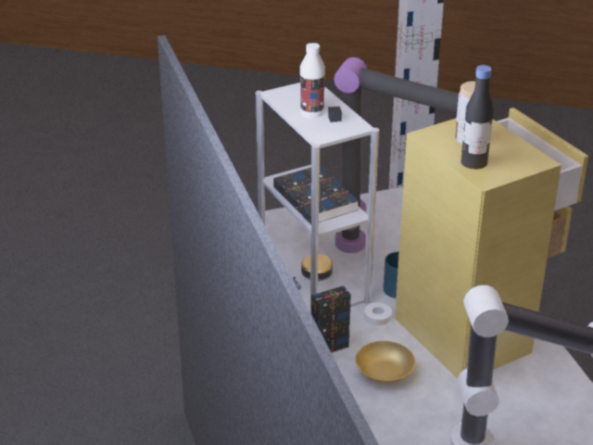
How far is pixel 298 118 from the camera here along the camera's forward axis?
108.72 inches

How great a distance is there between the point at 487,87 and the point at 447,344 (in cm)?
66.9

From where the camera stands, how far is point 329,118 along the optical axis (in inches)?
108.10

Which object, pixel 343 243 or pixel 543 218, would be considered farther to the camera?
pixel 343 243

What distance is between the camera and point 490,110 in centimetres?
244.2

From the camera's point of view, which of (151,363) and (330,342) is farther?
(151,363)

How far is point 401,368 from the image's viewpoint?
2780mm

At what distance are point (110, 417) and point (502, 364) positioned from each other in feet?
4.769

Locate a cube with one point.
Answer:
(334, 114)

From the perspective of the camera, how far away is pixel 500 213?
2505 millimetres

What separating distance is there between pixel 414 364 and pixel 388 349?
96 mm

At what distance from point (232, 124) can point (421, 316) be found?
263.5cm

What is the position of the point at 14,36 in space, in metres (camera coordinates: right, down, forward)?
(-1.478, -0.973, 5.984)

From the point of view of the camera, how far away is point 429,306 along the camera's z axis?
2.775 metres

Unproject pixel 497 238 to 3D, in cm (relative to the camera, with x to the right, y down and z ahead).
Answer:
(44.6, 3.6, 254.2)

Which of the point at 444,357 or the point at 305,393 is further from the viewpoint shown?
the point at 444,357

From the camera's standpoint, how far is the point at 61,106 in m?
5.440

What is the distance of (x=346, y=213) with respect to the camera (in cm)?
287.4
